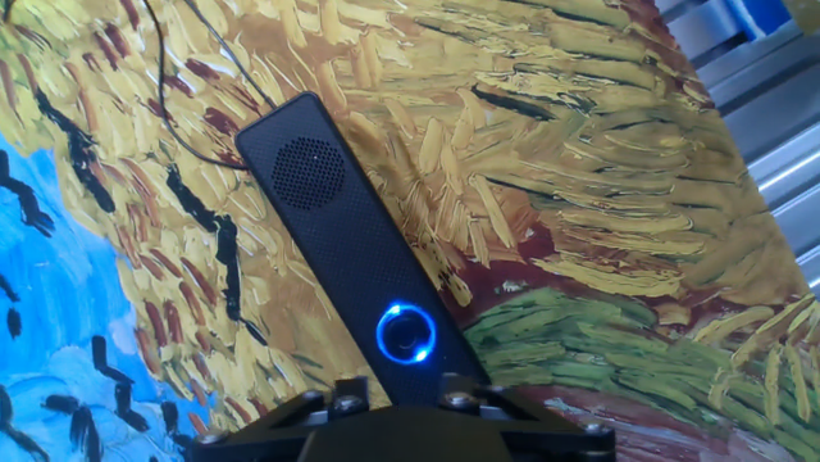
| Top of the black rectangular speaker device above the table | 6 centimeters |
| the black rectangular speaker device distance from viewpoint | 31 centimeters |
